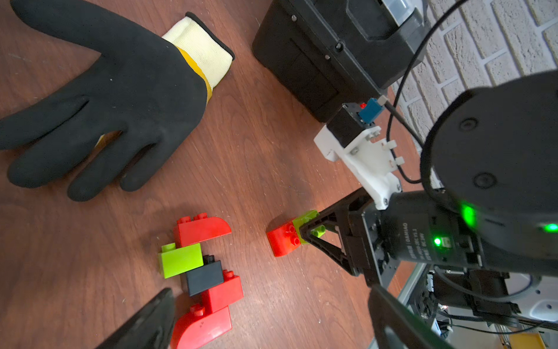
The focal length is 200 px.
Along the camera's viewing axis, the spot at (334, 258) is 8.3 inches out.
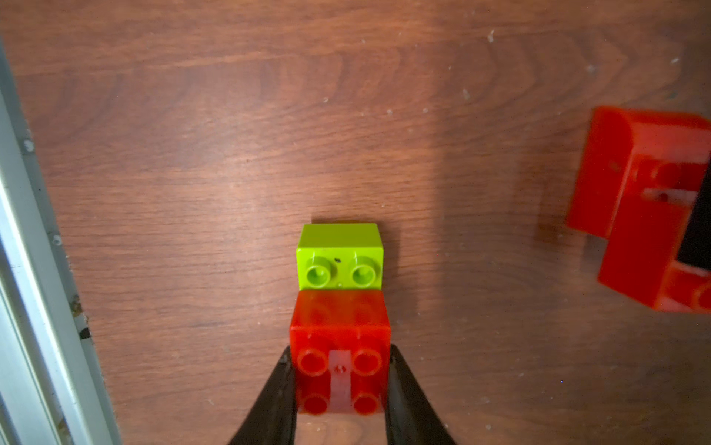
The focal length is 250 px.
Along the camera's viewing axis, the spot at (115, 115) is 4.1 inches out.
